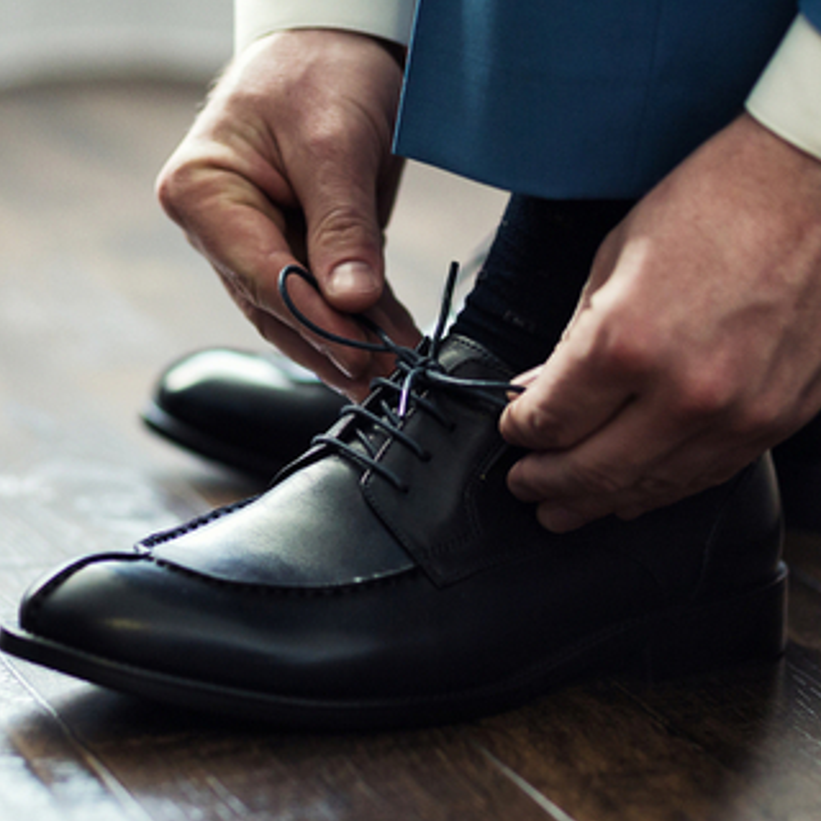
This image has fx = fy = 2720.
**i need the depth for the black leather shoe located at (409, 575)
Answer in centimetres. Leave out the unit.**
95

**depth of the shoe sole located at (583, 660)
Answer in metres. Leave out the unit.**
0.98

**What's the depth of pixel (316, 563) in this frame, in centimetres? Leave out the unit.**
95

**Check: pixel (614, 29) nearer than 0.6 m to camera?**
no

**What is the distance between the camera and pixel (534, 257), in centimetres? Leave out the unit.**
101

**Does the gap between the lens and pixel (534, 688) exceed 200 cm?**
no

